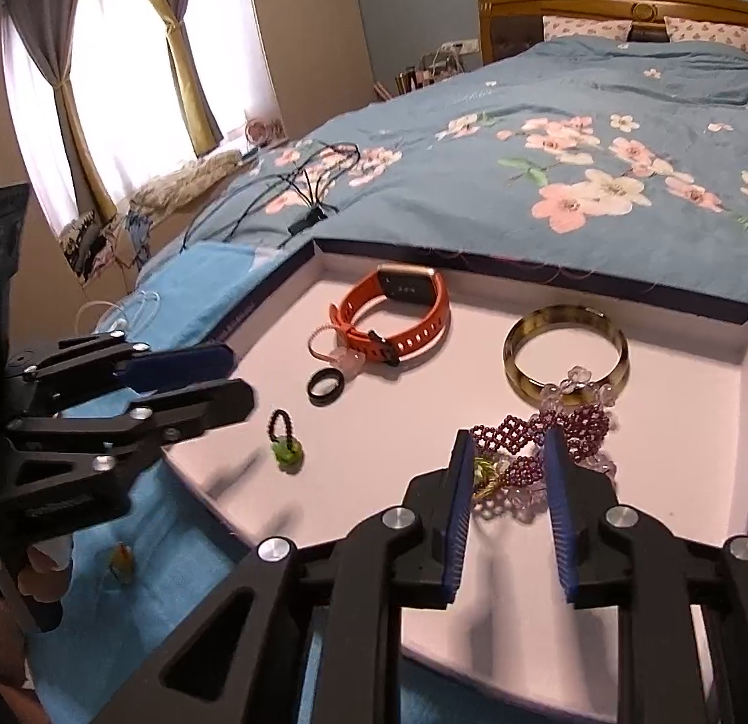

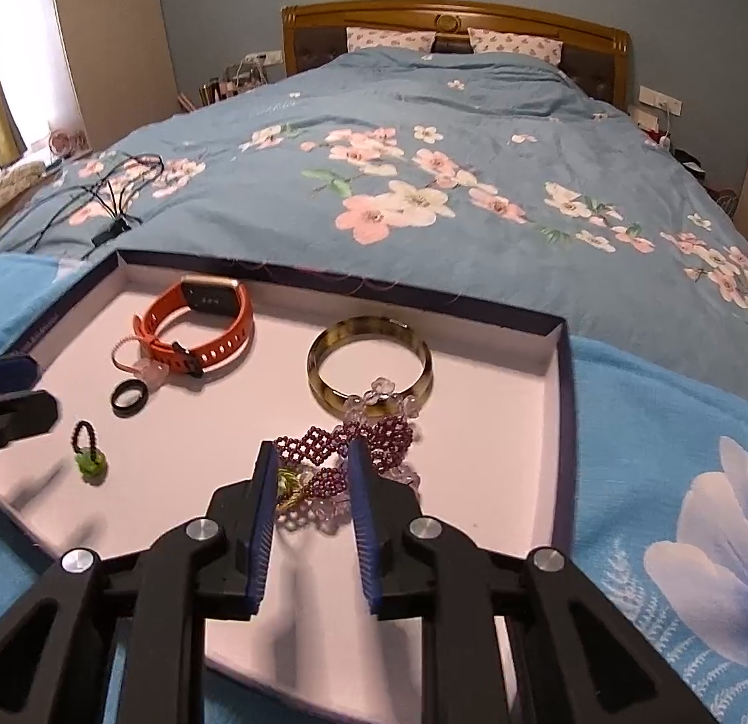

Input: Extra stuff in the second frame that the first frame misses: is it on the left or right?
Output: right
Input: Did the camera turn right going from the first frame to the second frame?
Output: yes
